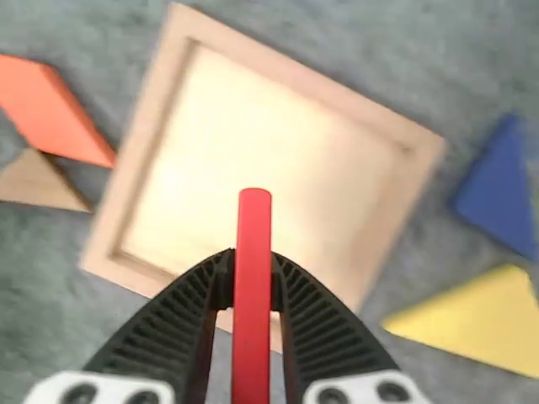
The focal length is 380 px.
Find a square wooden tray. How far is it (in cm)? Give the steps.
Location: (269, 143)
Opposite edges: (125, 133), (391, 245)
Size in pixels = √((391 - 125)² + (245 - 133)²) = 289 px
Physical size ≈ 13.3 cm
Distance = focal length × physical size / size in pixels = 380 × 13.3 / 289 = 17.5 cm
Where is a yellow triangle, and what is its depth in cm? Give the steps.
Location: (476, 323)
Opposite edges: (459, 355), (484, 273)
Size in pixels = √((484 - 459)² + (355 - 273)²) = 86 px
Physical size ≈ 4.3 cm
Distance = focal length × physical size / size in pixels = 380 × 4.3 / 86 = 19.0 cm
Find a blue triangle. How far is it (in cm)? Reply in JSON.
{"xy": [501, 189], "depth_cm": 17.2}
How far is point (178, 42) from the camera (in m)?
0.166
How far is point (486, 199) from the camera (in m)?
0.174
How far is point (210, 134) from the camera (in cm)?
18.1
